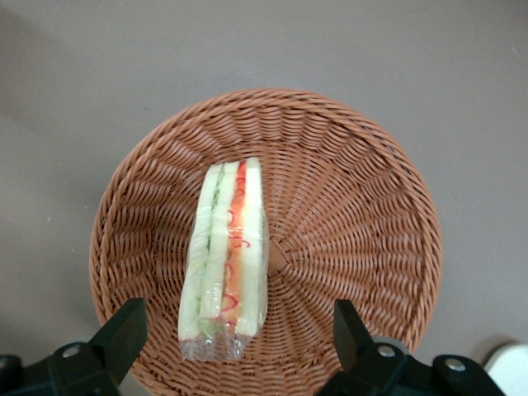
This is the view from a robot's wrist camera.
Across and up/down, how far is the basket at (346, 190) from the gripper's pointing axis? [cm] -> Go 8.9 centimeters to the right and 4.0 centimeters up.
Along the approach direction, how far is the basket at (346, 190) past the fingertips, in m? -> Still 0.148 meters.
